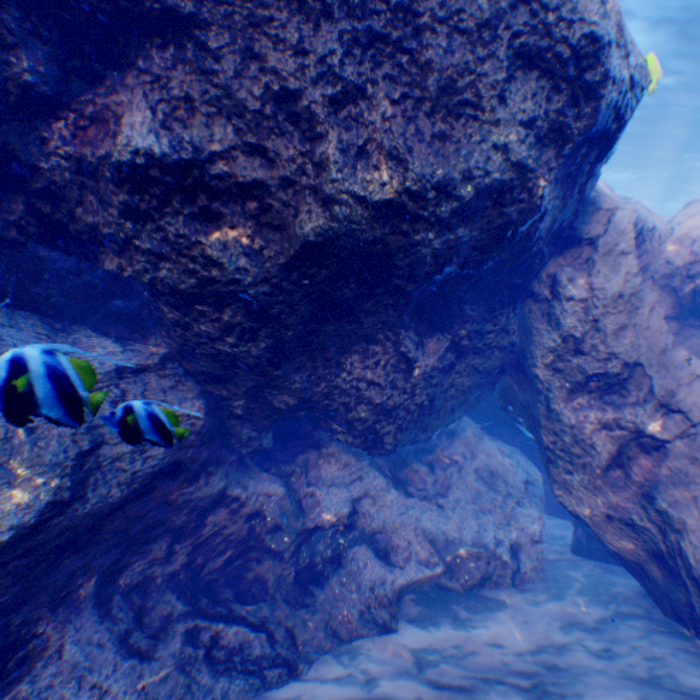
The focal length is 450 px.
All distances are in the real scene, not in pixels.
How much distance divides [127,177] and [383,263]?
6.76 ft

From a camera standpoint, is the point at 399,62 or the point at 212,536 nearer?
the point at 399,62

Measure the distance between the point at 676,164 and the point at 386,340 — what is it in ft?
92.8

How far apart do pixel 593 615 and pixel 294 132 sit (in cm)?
592

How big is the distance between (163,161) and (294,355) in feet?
6.74

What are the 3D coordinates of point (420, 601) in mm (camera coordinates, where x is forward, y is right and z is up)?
(5981, 919, -3251)

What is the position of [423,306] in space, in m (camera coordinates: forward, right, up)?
(5.23, 0.86, 0.52)

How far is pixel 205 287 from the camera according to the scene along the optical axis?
364 cm

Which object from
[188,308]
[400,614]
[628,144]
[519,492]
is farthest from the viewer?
[628,144]

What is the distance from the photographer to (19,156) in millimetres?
3135

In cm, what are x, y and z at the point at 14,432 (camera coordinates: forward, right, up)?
(349, -253, -61)

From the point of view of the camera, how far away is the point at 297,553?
5997 mm

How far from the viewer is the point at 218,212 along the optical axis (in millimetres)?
3279

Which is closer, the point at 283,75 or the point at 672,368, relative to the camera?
the point at 283,75

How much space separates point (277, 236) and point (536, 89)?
2313 mm

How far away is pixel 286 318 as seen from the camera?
4044 millimetres

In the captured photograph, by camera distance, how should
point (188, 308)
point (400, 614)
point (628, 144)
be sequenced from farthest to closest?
1. point (628, 144)
2. point (400, 614)
3. point (188, 308)

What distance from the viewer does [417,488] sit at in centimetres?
700

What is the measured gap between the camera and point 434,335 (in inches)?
213

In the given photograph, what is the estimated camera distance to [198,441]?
471 cm

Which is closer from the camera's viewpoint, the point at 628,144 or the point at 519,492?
the point at 519,492

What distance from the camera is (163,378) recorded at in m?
4.43

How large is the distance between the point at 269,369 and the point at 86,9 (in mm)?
2987
